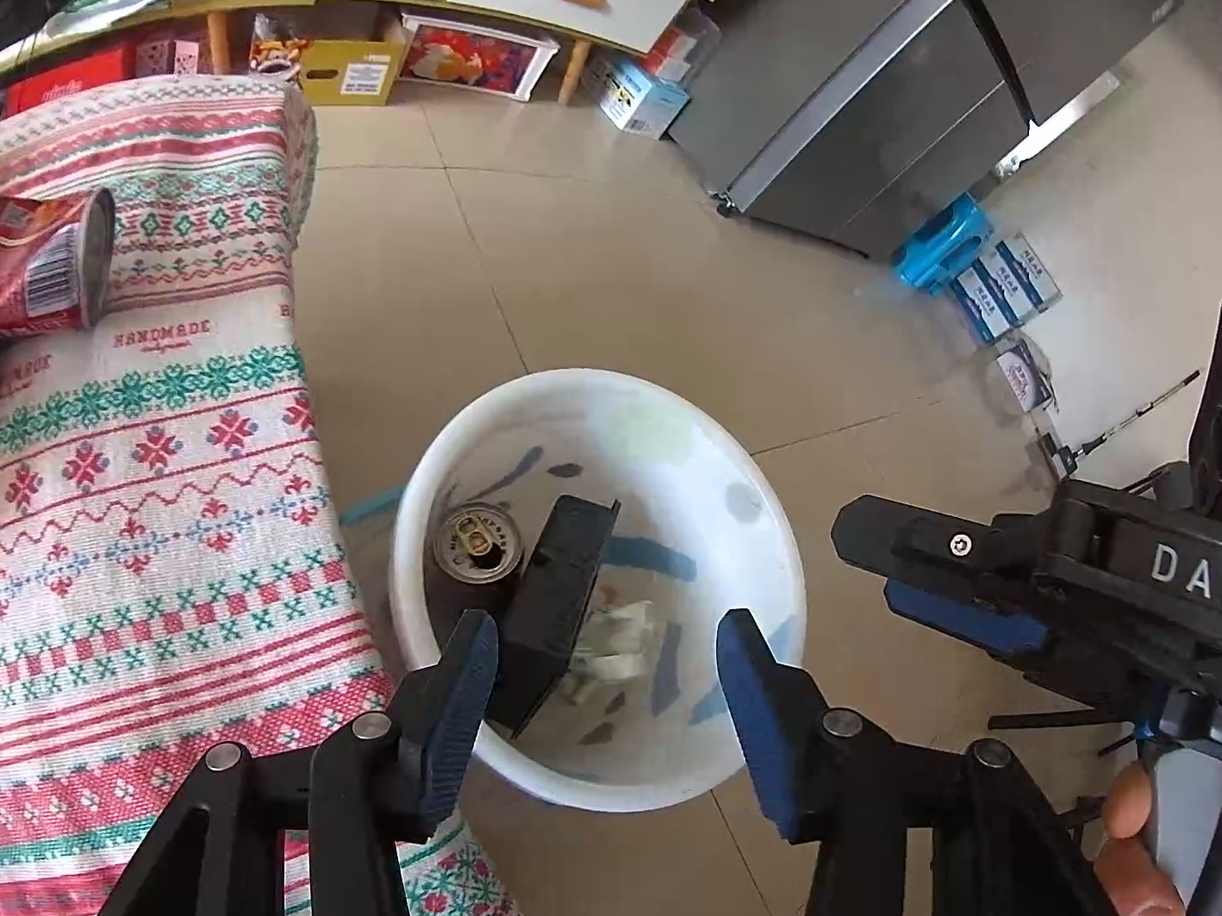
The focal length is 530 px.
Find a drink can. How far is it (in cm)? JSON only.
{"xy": [478, 544], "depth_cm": 28.1}
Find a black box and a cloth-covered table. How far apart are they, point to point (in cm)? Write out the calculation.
Black box: pixel (553, 605), depth ≈ 24.6 cm
Cloth-covered table: pixel (152, 509), depth ≈ 12.0 cm
Difference across the image ≈ 12.6 cm
Depth difference = 24.6 - 12.0 = 12.6 cm
Straight-line distance = √(difference across the image² + depth difference²) = √(12.6² + 12.6²) = 17.8 cm
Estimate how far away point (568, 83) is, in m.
0.941
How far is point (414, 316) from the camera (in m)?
0.584
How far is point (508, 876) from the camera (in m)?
0.388
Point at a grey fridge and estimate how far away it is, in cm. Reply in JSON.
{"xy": [926, 96], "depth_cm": 77.0}
